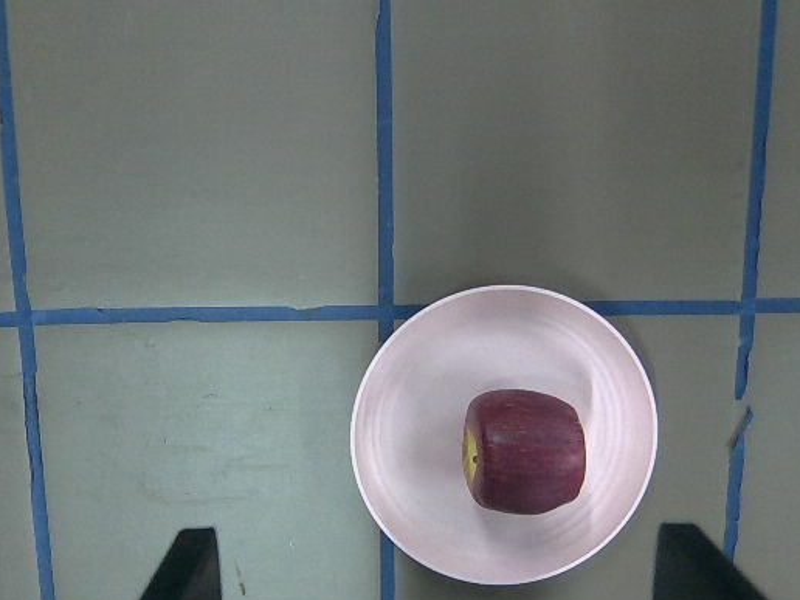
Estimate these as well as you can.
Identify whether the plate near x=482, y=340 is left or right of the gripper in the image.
Right.

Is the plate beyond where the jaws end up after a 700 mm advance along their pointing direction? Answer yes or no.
No.

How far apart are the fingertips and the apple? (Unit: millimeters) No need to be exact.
263 mm.

